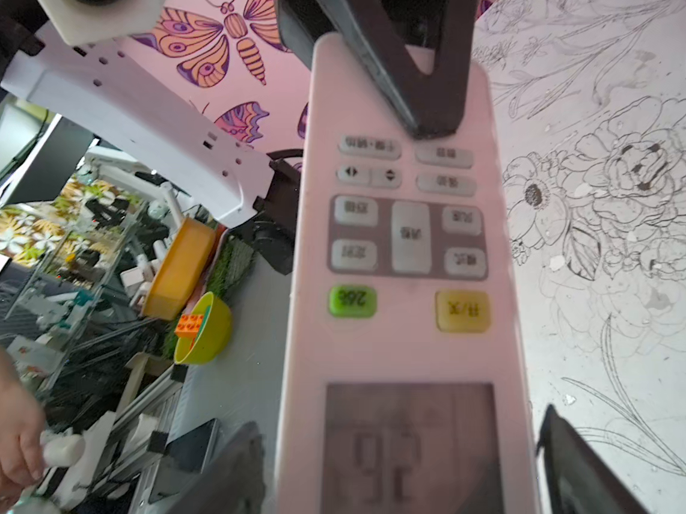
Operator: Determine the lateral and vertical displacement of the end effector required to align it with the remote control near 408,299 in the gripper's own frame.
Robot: 0.003 m right, 0.030 m up
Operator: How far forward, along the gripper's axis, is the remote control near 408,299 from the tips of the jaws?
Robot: 0.012 m
